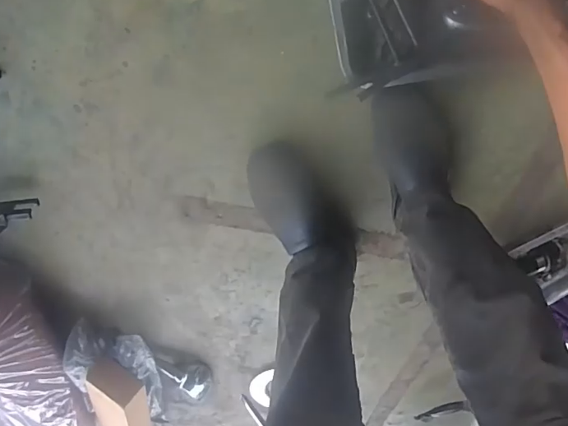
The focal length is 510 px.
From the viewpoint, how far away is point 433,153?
2.163ft

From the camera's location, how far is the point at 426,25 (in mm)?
566

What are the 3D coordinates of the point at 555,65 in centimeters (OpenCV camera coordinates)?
(18.7, -11.2, 31.5)

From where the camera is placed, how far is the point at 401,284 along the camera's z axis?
2.925 ft

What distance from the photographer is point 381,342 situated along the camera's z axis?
99.8 centimetres

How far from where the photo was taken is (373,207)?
0.81 meters

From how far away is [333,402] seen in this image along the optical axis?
0.54 m

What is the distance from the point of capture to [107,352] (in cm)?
96.3

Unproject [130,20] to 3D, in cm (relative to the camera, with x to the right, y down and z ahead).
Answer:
(-20.4, -24.6, 59.6)

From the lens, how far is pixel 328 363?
578mm

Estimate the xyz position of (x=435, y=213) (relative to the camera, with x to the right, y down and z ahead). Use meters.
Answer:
(0.183, 0.000, 0.597)

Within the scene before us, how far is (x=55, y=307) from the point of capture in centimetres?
89.5
